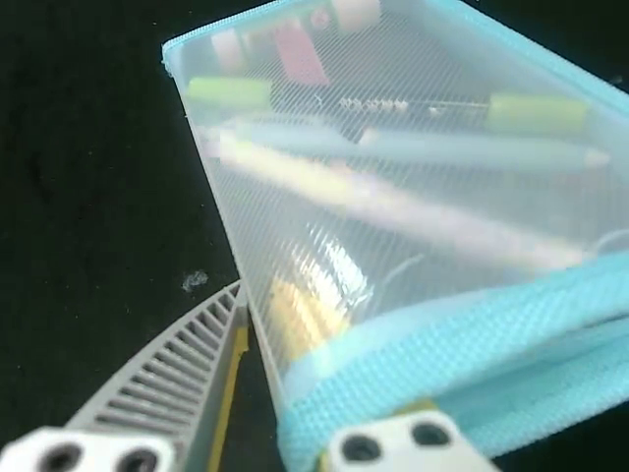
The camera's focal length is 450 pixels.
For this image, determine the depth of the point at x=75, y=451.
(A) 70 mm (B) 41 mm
(A)

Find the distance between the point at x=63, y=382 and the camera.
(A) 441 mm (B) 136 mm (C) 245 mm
(C)

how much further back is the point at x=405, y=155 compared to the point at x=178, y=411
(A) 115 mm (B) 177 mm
(A)

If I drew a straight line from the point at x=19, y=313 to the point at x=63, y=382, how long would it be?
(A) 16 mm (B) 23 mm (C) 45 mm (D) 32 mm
(C)

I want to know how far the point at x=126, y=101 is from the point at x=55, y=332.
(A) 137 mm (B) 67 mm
(A)

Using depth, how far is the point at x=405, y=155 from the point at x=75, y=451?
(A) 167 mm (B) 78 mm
(A)

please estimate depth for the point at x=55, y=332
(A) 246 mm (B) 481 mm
(A)

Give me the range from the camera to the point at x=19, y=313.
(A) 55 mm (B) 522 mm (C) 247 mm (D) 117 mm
(C)

